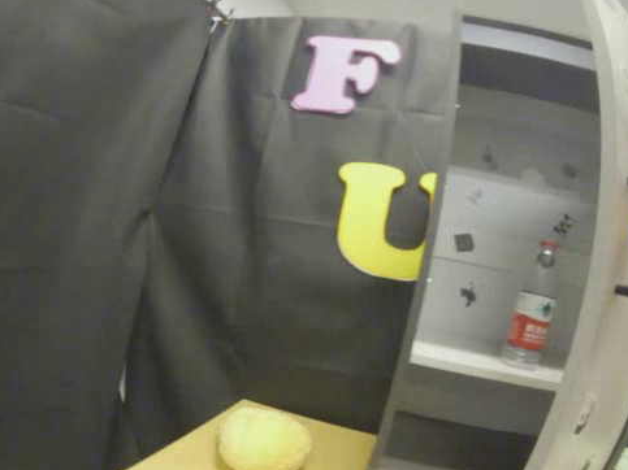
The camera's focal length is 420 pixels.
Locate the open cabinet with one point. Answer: (479, 260)
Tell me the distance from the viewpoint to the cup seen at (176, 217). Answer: not in this picture
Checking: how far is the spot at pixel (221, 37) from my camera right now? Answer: about 51.3 inches
